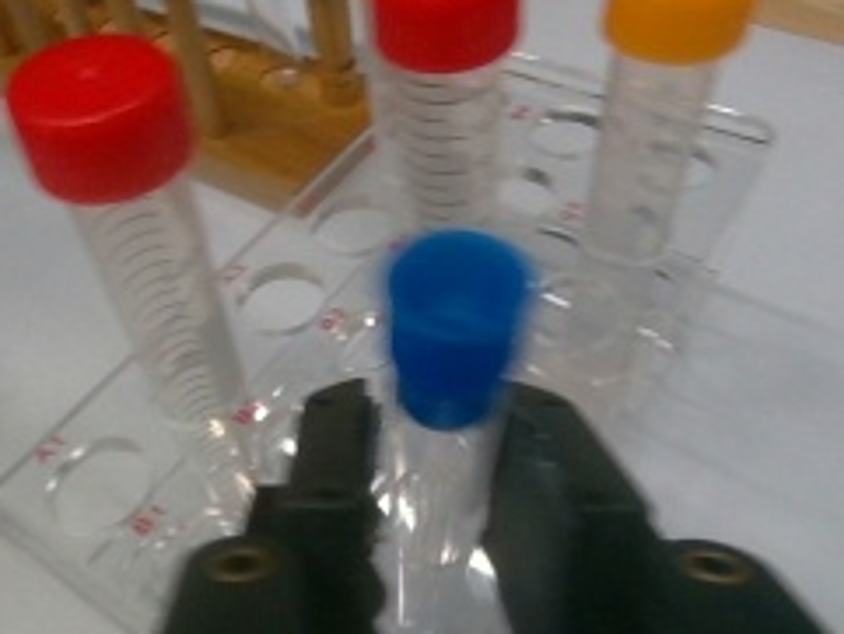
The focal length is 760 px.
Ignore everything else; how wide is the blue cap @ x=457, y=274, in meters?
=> 0.010 m
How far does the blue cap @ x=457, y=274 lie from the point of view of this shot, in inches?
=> 2.5 in
